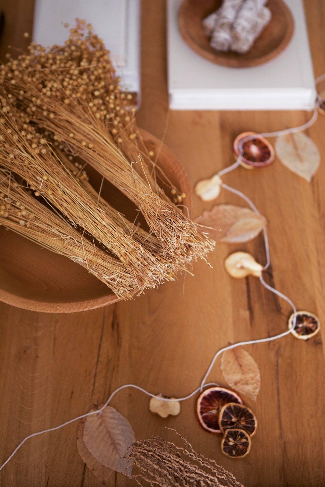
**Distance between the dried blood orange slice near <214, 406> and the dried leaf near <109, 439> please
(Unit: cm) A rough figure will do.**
14 cm

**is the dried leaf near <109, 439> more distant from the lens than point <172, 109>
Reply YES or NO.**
NO

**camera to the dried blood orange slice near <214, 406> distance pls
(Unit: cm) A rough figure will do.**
64 cm

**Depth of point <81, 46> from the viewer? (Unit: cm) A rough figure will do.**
67 cm

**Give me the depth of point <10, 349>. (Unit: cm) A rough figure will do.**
67 cm

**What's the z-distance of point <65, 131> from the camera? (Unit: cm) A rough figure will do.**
64 cm

